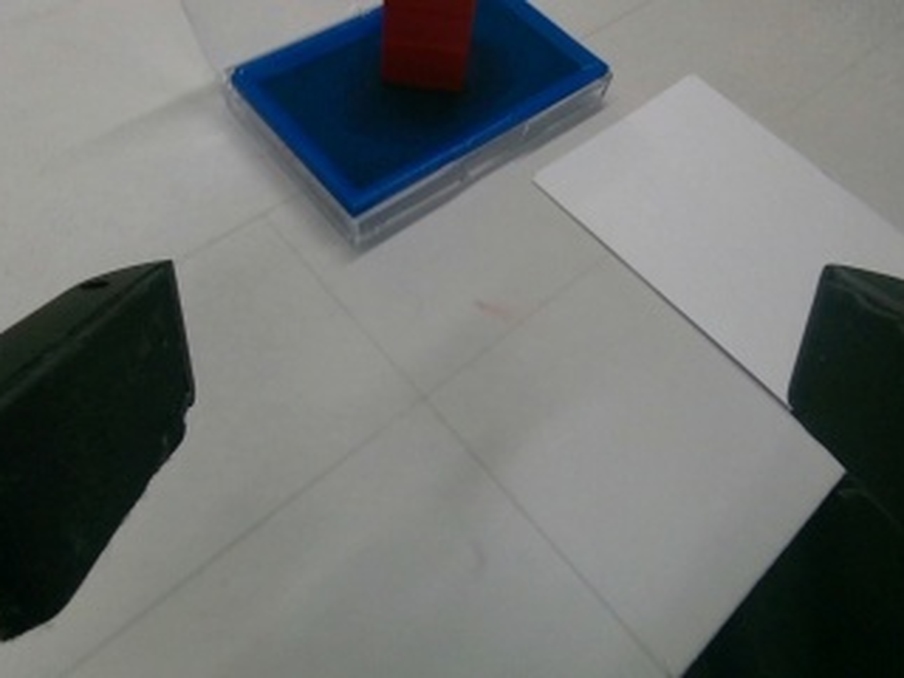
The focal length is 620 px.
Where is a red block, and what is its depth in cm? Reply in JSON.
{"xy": [427, 40], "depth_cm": 22.9}
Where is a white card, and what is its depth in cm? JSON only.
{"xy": [727, 233], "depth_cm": 24.2}
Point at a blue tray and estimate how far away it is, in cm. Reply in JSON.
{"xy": [340, 122], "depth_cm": 23.0}
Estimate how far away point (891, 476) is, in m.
0.074
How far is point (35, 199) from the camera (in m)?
0.218
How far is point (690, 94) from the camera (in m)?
0.278
